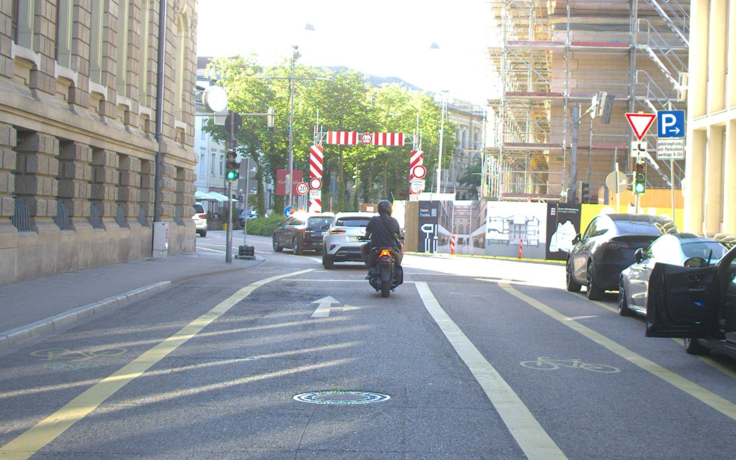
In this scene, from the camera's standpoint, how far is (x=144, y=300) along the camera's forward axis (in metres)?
23.1

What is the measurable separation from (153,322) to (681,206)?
34902 millimetres

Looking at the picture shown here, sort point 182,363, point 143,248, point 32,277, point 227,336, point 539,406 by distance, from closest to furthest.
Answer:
point 539,406 → point 182,363 → point 227,336 → point 32,277 → point 143,248

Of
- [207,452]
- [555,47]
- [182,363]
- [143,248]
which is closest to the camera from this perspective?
[207,452]

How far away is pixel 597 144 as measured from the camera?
185ft

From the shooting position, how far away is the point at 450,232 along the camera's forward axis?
51.0 metres

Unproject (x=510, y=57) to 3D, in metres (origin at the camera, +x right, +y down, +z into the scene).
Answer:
(6.06, -7.30, 58.75)

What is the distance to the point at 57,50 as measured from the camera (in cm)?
2594

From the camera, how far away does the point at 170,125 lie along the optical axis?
39388 millimetres

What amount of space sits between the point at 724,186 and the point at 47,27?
702 inches

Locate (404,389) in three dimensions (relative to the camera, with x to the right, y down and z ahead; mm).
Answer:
(312, 1350, 11800)

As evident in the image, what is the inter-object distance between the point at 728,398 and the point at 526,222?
3632 centimetres

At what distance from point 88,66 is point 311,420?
2002cm

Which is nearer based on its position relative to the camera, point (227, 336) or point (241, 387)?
point (241, 387)

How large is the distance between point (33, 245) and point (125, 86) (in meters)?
9.43

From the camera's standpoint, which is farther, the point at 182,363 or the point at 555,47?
the point at 555,47

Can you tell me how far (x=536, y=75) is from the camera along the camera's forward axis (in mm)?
66029

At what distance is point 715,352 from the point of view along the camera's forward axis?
1570cm

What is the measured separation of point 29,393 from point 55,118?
14427 millimetres

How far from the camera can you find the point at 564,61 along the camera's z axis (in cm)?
5648

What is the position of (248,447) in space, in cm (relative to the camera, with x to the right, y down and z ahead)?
(-77, 140, 894)

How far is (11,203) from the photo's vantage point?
2277 centimetres

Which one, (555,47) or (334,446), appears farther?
(555,47)
